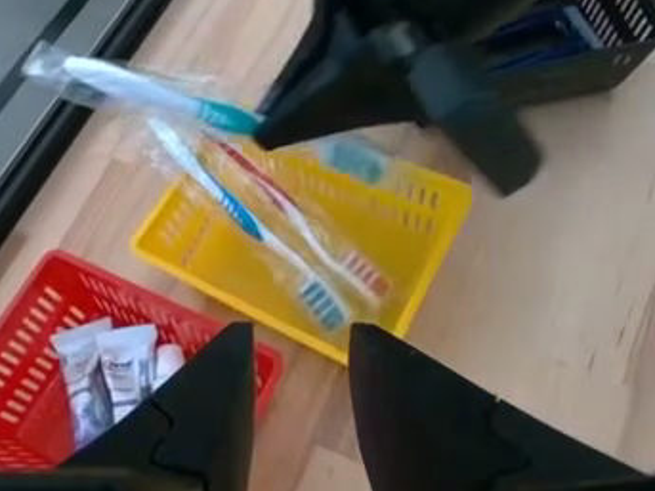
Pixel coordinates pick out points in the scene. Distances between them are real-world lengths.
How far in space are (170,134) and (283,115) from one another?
99 millimetres

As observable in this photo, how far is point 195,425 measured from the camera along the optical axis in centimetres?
6.8

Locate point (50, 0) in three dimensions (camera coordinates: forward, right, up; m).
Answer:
(1.878, -0.885, 0.784)

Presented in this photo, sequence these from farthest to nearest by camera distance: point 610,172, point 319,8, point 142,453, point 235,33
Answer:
1. point 235,33
2. point 610,172
3. point 319,8
4. point 142,453

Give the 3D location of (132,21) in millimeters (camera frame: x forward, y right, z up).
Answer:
(468, -152, 175)

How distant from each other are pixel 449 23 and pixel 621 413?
21.3 centimetres

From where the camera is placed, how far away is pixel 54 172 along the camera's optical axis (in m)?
0.426

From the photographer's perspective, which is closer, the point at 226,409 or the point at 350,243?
the point at 226,409

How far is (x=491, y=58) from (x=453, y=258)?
0.506 feet

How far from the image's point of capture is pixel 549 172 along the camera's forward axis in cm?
39.6

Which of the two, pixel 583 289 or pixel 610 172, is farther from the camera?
pixel 610 172

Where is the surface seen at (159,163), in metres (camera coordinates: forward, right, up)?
(0.350, -0.098, 0.048)

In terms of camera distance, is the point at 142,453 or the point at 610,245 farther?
the point at 610,245

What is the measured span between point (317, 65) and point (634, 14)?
23.0cm

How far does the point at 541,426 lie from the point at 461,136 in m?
0.144

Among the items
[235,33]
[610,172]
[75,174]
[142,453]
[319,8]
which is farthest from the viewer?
[235,33]

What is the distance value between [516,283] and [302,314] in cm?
12.2

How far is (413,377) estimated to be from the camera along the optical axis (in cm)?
8.4

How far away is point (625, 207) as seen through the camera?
38.1cm

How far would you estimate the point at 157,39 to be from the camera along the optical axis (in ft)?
1.575

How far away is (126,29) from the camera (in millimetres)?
465

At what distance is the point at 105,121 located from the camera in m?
0.445

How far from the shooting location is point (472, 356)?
34.6 cm
